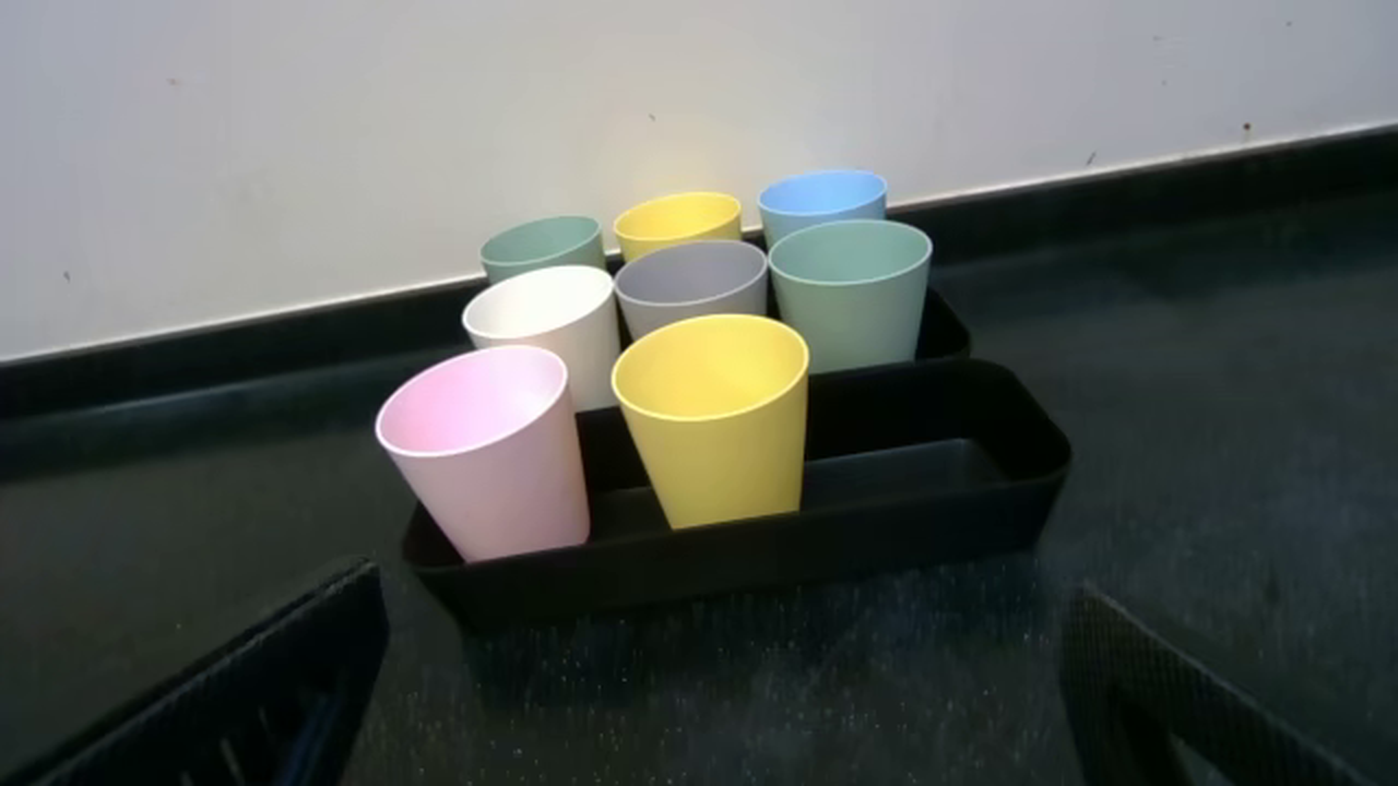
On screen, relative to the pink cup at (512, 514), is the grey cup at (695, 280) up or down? up
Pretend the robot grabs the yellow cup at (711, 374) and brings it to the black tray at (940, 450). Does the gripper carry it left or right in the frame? right
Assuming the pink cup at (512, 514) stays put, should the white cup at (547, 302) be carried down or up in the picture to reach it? down
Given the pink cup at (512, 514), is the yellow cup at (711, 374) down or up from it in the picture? up
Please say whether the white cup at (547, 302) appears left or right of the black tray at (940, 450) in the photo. left
